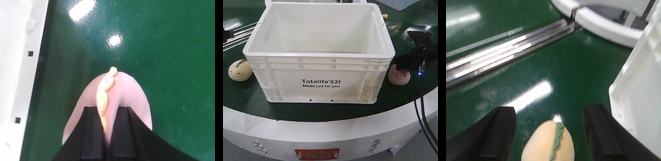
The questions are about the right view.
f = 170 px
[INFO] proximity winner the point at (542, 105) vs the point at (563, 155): the point at (563, 155)
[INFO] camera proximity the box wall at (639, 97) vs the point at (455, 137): the point at (455, 137)
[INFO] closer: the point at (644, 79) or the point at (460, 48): the point at (644, 79)
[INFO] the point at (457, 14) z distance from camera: 538 mm
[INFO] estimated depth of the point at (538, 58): 433 mm
